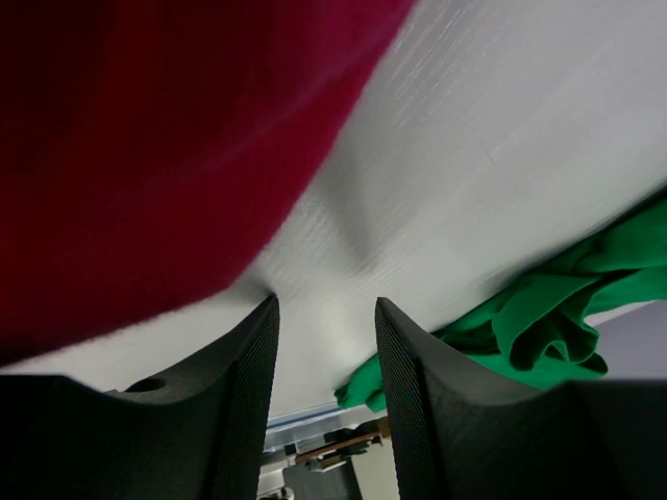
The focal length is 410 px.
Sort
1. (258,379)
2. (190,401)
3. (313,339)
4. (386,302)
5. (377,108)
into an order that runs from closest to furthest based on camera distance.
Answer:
(190,401) → (377,108) → (258,379) → (386,302) → (313,339)

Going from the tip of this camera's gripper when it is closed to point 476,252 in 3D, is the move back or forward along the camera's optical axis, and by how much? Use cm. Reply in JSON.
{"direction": "forward", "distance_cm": 2.1}

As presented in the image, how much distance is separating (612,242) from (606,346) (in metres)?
0.74

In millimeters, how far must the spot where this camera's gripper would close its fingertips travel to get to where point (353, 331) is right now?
80

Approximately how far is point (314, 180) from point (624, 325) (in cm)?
87.7

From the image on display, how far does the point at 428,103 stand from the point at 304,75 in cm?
2.9

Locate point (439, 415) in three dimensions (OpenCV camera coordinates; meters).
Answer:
(0.016, 0.025, 0.062)

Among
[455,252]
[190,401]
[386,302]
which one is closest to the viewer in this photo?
[190,401]

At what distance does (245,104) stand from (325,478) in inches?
172.63

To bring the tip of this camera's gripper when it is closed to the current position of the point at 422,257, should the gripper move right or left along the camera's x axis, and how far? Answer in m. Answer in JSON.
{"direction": "right", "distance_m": 0.037}

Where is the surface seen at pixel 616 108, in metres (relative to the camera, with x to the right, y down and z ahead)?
(0.072, -0.037, 0.103)

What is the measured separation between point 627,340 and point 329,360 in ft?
2.42

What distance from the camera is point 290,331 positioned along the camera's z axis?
7.43 inches

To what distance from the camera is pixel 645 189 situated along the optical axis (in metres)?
0.16

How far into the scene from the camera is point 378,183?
0.10 metres

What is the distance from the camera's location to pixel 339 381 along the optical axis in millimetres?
375

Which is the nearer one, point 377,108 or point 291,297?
point 377,108

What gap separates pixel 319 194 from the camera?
0.10 metres

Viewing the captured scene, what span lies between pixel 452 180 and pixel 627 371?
2.844ft

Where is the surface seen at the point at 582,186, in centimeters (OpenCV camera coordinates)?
(8.6, -2.3, 14.2)

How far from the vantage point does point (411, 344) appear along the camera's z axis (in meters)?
0.10

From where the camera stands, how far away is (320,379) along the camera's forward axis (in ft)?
1.09

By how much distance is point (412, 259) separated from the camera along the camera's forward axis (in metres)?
0.15

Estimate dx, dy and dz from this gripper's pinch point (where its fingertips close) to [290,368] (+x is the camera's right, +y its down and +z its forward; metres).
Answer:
(-0.025, 0.056, 0.112)

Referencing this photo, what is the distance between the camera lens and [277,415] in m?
0.46

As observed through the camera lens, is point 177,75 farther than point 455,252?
No
